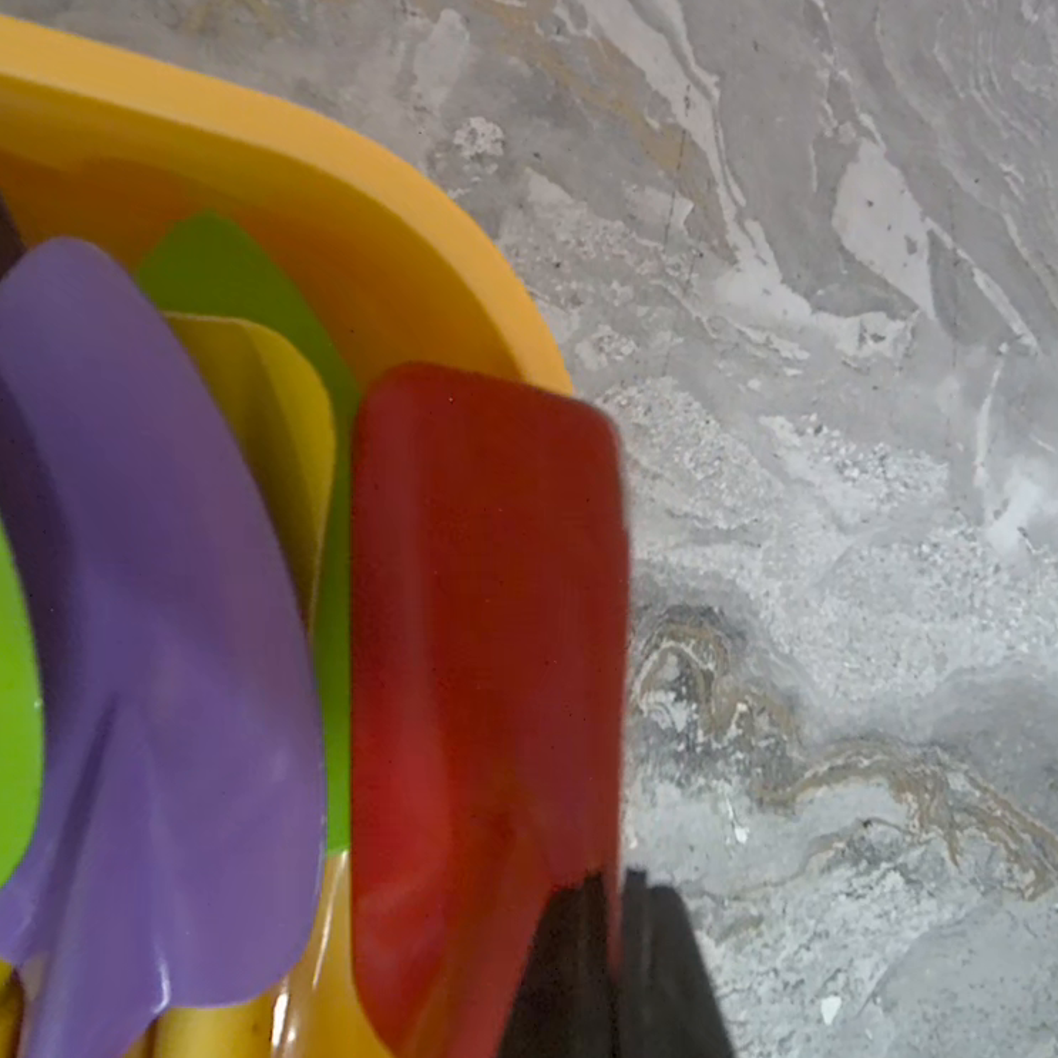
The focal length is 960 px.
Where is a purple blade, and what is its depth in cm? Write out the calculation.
Location: (148, 912)
Edges: (125, 273), (144, 1029)
Span in the image = sqrt((144 - 125)^2 + (1029 - 273)^2) = 756 px
True span: about 8.8 cm
Depth = focal length * true span / span in the image = 960 * 8.8 / 756 = 11.2 cm
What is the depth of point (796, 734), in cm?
21.0
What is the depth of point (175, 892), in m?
0.11
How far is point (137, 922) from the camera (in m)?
0.12
